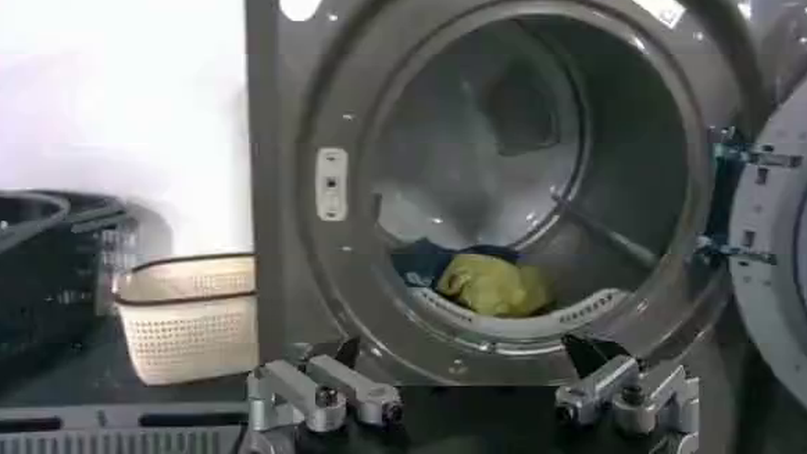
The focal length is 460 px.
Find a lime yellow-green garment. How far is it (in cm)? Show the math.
Location: (497, 286)
Edge pixels: (444, 275), (549, 301)
Span in the image = sqrt((549 - 444)^2 + (301 - 275)^2) = 108 px
True span: about 3.5 cm
Distance from the camera = focal length * true span / span in the image = 460 * 3.5 / 108 = 14.9 cm
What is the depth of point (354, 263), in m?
0.086
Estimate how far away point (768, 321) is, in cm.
8.2
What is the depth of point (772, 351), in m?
0.083
